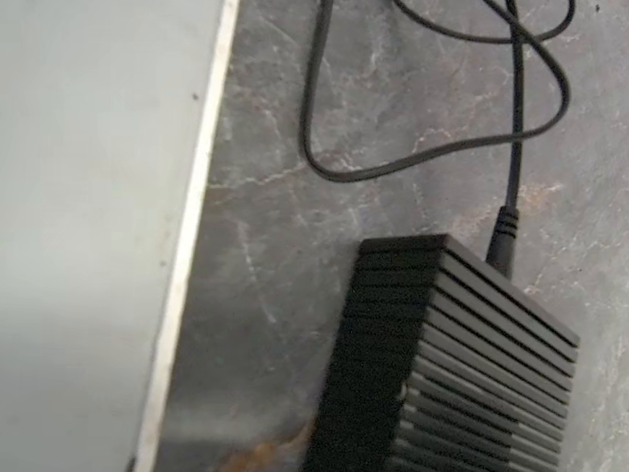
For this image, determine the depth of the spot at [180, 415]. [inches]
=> About 3.7 inches.
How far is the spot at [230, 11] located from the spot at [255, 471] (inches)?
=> About 3.3 inches.
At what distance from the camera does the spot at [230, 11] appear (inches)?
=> About 3.2 inches.
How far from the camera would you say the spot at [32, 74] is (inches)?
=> About 2.6 inches.
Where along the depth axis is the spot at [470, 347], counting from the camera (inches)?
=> About 4.1 inches.
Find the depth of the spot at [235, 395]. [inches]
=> About 4.0 inches.
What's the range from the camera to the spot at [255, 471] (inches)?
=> About 4.0 inches.
